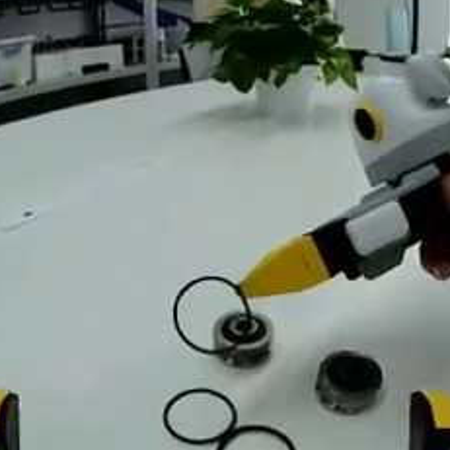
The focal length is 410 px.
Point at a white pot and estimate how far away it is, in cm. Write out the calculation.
Position in the image: (285, 104)
Opposite edges: (256, 95), (310, 95)
Apparent span = 310 - 256 = 54 px
Physical span ≈ 12.6 cm
Depth = focal length * physical span / apparent span = 410 * 12.6 / 54 = 95.7 cm
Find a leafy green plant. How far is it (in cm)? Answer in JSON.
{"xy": [267, 41], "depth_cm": 83.1}
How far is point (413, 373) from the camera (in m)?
0.254
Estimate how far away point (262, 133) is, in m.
0.809
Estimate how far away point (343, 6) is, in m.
5.246
